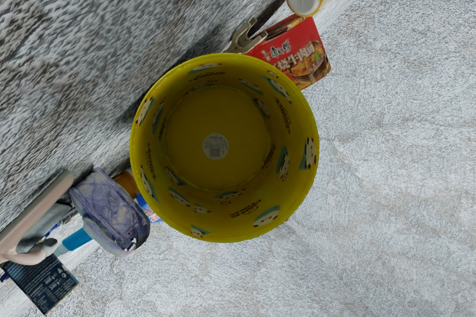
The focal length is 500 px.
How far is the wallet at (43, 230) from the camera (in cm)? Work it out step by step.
Opposite edges: (18, 252), (67, 203)
Physical size ≈ 10.0 cm
Size in pixels = √((67 - 18)² + (252 - 203)²) = 69 px
Distance = focal length × physical size / size in pixels = 500 × 10.0 / 69 = 72.5 cm
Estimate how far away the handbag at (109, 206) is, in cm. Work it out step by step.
Opposite edges: (81, 181), (137, 248)
Physical size ≈ 13.8 cm
Size in pixels = √((137 - 81)² + (248 - 181)²) = 87 px
Distance = focal length × physical size / size in pixels = 500 × 13.8 / 87 = 79.3 cm
